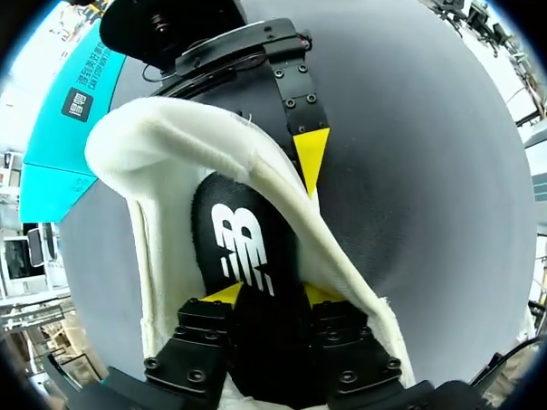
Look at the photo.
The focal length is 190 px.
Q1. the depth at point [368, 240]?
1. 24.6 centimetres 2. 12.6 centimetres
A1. 2.

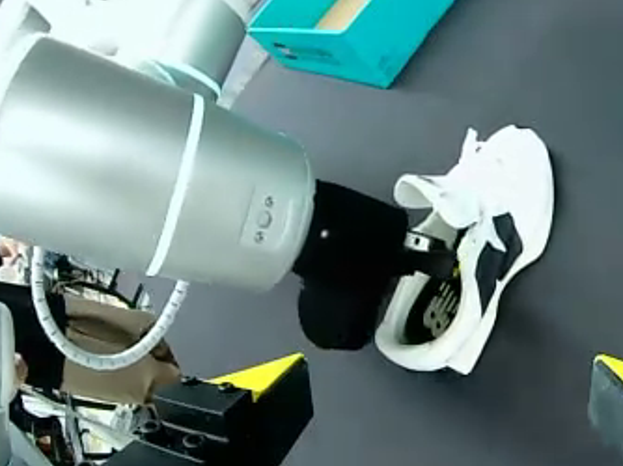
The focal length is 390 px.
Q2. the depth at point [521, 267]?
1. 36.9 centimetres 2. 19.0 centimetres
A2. 1.

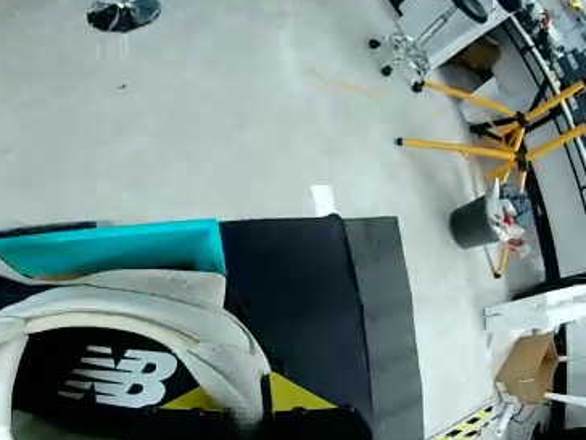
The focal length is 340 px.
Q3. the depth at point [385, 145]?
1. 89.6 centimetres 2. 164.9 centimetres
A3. 2.

